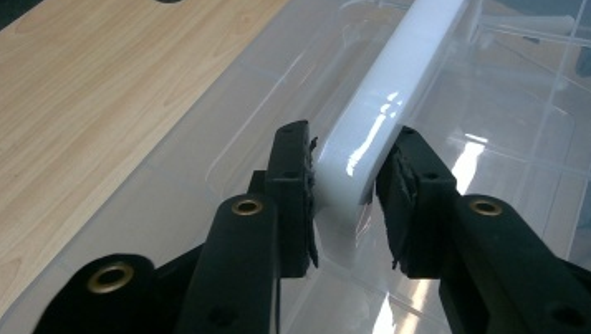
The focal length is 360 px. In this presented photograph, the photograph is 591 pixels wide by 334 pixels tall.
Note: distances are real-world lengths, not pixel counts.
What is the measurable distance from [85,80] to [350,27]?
0.945ft

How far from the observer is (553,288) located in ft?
0.172

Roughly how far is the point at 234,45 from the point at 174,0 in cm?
9.5

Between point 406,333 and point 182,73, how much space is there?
0.325 m

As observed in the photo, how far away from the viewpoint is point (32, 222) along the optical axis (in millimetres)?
310

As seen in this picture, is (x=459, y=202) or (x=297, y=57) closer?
(x=459, y=202)

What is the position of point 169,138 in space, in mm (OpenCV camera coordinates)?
(-119, -28, 348)

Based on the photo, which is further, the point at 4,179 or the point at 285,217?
the point at 4,179

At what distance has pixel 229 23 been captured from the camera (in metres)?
0.404

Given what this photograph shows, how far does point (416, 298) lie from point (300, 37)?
297mm

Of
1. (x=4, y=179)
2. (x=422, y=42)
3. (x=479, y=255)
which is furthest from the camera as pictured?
(x=4, y=179)

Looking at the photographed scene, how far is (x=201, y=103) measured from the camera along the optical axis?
36.4 centimetres

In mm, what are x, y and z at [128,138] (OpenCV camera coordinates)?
(-155, -27, 344)

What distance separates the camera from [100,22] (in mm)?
389

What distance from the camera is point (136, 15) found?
1.301 ft

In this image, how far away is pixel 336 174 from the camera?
9.6cm

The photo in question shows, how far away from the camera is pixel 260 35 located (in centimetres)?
40.2

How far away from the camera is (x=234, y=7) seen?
1.356ft

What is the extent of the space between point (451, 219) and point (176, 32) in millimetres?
389

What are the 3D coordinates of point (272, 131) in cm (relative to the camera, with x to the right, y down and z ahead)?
(-2.2, -3.6, 35.9)

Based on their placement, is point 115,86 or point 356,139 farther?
point 115,86

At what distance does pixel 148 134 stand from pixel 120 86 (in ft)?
0.202

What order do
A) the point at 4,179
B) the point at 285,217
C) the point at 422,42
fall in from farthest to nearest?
the point at 4,179 > the point at 422,42 > the point at 285,217
